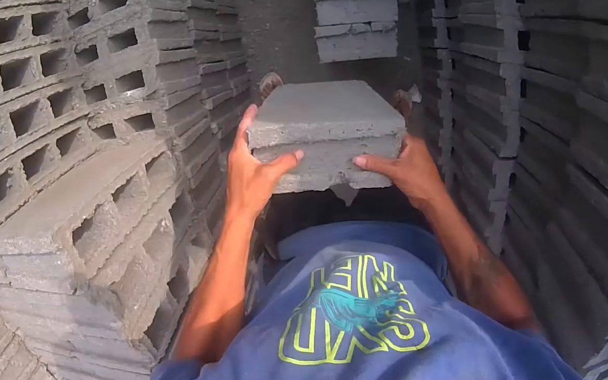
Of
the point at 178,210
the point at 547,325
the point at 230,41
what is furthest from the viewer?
the point at 230,41

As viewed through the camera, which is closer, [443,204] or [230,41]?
[443,204]

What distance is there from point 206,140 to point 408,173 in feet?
1.874

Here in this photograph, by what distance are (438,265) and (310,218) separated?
25.6 centimetres

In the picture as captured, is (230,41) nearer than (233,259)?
No

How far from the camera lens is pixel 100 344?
1.304 ft

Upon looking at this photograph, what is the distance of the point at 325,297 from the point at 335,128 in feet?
0.676

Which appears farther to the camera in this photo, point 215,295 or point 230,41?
point 230,41

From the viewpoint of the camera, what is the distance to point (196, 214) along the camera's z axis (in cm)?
69.3

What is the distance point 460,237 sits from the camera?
1.210 ft

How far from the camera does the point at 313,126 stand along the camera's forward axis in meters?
0.392

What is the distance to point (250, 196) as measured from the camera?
0.386 meters

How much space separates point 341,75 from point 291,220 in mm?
740

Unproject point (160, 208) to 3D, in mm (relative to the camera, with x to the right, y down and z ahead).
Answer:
(-270, 32, 558)

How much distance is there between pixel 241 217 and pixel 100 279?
241 mm

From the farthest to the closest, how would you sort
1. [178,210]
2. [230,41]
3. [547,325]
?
[230,41], [178,210], [547,325]

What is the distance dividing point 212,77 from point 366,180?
641 mm

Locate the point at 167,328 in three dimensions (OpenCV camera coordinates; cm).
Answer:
(-25.0, 24.9, 50.6)

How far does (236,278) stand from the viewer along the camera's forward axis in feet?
1.297

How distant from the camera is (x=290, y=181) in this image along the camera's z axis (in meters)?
0.427

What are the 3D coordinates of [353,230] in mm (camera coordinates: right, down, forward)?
(89, 72, 566)

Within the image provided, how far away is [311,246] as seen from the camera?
550 millimetres

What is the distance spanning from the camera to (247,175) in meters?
0.391
